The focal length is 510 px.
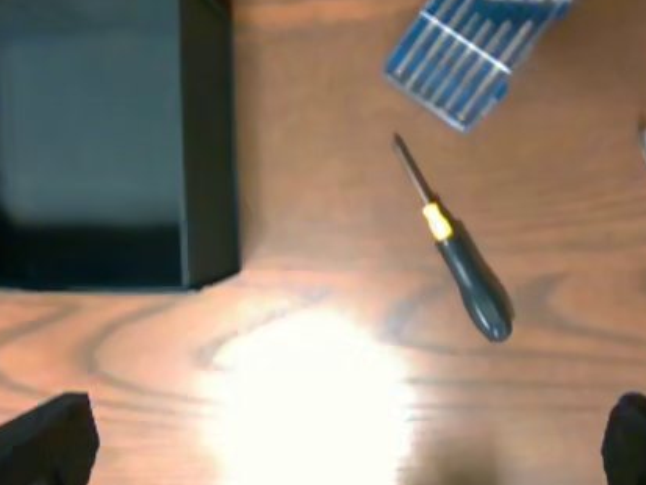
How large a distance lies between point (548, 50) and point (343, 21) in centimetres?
13.6

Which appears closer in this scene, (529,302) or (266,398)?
(529,302)

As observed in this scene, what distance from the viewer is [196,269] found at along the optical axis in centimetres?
30.0

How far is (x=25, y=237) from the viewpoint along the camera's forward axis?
394 millimetres

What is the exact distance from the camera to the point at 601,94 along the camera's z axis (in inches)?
12.62

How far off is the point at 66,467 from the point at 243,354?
29.3cm

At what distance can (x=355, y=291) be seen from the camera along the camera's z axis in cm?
35.5

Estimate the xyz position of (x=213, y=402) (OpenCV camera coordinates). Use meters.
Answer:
(-0.081, 0.120, 0.378)

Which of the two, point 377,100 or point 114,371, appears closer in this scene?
point 377,100

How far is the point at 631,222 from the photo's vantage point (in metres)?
0.32

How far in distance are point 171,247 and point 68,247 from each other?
8.4 centimetres

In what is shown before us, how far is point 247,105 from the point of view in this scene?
14.20 inches

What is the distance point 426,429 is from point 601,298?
147mm

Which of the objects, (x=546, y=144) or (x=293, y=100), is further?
(x=293, y=100)

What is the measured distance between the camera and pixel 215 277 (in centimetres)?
32.7

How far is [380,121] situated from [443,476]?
0.824ft

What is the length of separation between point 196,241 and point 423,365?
6.87 inches

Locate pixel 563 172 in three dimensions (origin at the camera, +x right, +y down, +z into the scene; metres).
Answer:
(0.157, -0.045, 0.327)

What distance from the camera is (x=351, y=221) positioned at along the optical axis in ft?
1.16

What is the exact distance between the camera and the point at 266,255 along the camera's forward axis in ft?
1.20

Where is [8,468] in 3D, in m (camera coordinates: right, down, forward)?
(-0.043, 0.031, 0.069)
